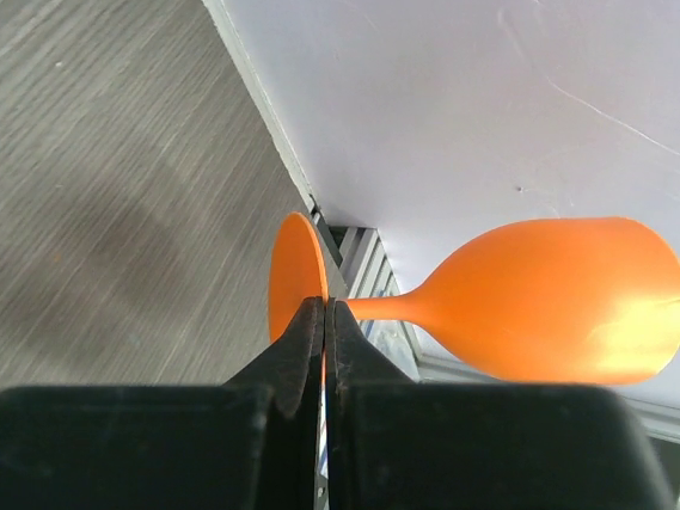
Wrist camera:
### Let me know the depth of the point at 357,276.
approx. 17 inches

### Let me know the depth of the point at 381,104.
approx. 13 inches

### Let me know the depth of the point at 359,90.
approx. 13 inches

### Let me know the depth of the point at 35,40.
approx. 6 inches

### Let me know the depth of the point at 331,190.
approx. 17 inches

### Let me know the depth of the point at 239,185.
approx. 10 inches

